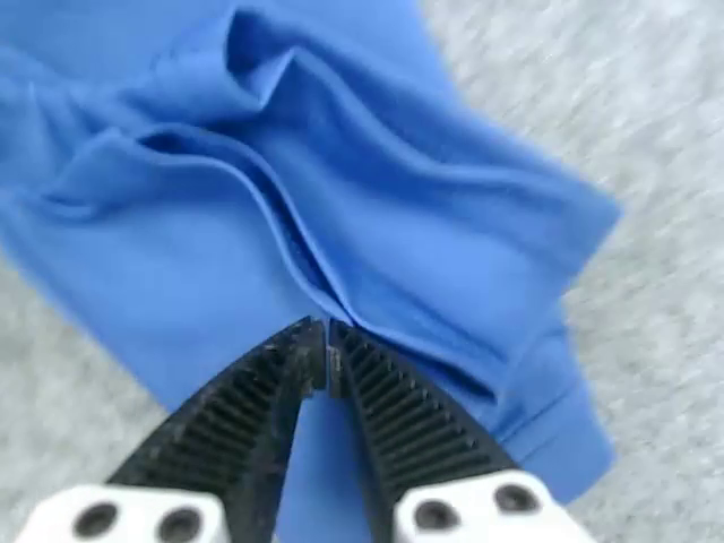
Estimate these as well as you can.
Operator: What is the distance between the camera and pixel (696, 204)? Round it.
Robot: 0.15 meters.
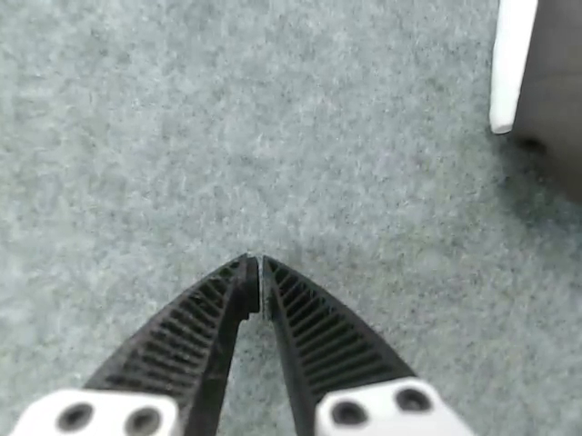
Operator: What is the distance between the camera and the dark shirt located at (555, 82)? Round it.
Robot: 0.11 meters.
